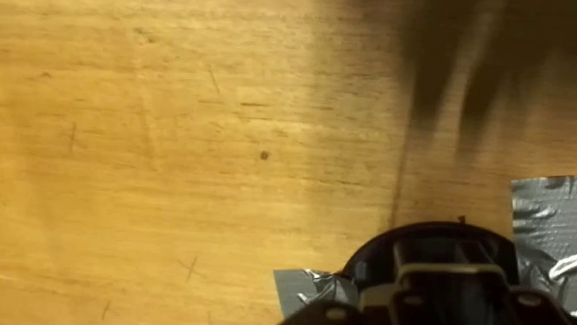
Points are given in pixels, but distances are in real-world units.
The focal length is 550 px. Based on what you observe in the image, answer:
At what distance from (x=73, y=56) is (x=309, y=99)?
10.2cm

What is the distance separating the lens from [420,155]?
9.01 inches

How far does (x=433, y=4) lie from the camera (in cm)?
19.9

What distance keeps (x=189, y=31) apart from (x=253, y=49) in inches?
1.04

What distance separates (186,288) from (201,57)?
133 millimetres

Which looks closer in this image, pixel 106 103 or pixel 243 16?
pixel 243 16

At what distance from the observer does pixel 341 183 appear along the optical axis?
24.5cm

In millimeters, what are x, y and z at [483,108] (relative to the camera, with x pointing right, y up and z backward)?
(78, 22, -213)

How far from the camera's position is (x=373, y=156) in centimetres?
23.4

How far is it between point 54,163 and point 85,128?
0.096ft

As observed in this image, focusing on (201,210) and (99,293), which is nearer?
(201,210)

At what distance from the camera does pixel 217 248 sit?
0.920 feet

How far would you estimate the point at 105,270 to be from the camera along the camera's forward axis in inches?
12.06

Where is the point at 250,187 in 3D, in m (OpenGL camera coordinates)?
(-0.017, -0.012, -0.257)

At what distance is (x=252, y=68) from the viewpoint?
22.8 centimetres

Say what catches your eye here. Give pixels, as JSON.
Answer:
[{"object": "band", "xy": [450, 268]}]

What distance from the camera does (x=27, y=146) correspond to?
0.902 feet

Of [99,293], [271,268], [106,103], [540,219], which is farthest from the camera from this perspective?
[99,293]
